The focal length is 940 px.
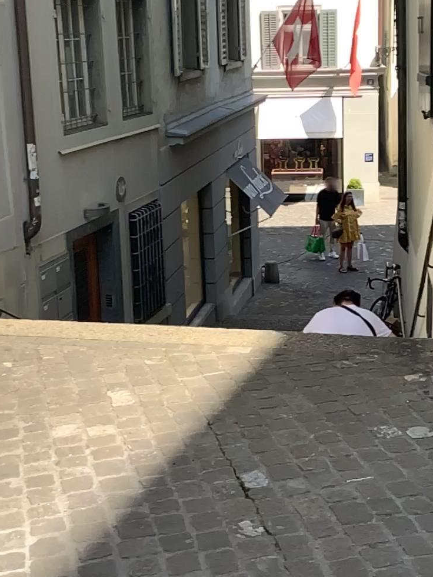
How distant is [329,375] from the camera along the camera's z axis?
395cm

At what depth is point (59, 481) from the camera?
3.00 metres

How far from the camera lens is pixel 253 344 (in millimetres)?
4411

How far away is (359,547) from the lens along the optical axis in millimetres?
2571

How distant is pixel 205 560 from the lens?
2.53 metres

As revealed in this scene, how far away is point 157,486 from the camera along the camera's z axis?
295 cm

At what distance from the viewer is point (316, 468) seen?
3.05m

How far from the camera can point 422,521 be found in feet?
8.85

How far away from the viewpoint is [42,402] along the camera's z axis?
3.74 m
